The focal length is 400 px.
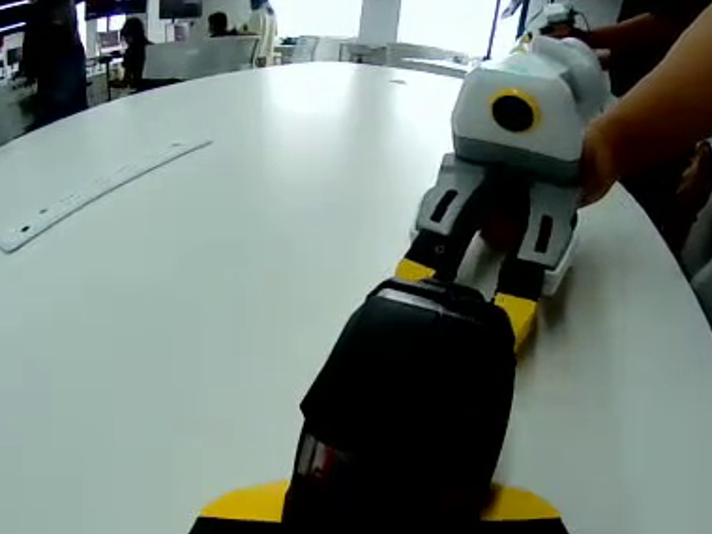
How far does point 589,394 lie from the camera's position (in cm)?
17.2

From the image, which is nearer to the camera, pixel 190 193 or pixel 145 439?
pixel 145 439

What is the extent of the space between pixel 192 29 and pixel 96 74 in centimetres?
115.8

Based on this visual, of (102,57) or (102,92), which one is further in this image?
(102,92)

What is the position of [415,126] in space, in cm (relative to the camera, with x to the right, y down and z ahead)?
(9.3, -23.5, 62.4)

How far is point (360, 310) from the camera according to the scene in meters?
0.09

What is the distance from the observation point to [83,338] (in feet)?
0.59

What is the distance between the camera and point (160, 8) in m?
2.82

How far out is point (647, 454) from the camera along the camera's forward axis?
5.46 inches

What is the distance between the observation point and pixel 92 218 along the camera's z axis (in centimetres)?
29.4

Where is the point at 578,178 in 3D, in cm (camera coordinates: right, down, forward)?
(13.0, -5.6, 20.4)

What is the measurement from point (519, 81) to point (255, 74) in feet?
3.91

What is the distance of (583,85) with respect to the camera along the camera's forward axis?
0.575 ft

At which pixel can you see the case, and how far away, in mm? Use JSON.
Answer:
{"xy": [415, 390], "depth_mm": 74}

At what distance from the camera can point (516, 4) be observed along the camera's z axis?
2332mm

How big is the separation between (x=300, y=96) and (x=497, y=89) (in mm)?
687

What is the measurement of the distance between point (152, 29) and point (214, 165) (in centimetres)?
377.1

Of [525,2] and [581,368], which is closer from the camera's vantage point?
[581,368]
